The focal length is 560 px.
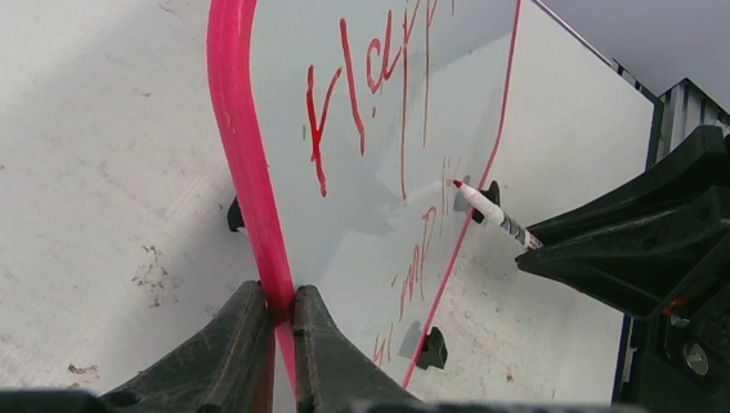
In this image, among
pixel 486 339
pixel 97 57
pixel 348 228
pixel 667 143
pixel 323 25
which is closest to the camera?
pixel 323 25

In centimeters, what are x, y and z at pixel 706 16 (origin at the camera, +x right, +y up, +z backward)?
(38.5, 21.6, -68.8)

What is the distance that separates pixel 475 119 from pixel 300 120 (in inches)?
10.30

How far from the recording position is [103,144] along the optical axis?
330 millimetres

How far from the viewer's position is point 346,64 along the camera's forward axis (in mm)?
143

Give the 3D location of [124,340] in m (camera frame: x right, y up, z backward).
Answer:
(-0.132, -0.073, -0.290)

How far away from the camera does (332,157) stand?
147 millimetres

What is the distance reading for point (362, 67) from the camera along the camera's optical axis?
6.05 inches

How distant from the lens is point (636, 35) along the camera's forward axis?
0.73 metres

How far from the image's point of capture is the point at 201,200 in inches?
13.74

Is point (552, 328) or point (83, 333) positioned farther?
point (552, 328)

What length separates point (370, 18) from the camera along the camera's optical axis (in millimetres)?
152

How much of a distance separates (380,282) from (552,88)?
1.466 ft

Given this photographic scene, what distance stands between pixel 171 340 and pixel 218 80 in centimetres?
24.5

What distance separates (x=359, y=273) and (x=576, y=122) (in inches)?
18.60

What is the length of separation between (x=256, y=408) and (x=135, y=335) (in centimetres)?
23.1

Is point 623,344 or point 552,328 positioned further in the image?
point 623,344

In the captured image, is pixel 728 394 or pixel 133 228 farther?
pixel 728 394

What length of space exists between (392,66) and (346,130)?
3.8 centimetres

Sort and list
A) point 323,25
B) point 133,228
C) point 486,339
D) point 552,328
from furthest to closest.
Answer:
1. point 552,328
2. point 486,339
3. point 133,228
4. point 323,25

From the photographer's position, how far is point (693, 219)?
0.946ft

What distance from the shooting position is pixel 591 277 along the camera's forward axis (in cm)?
34.8

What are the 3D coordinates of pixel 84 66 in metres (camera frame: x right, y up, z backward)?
(-0.182, 0.091, -0.345)
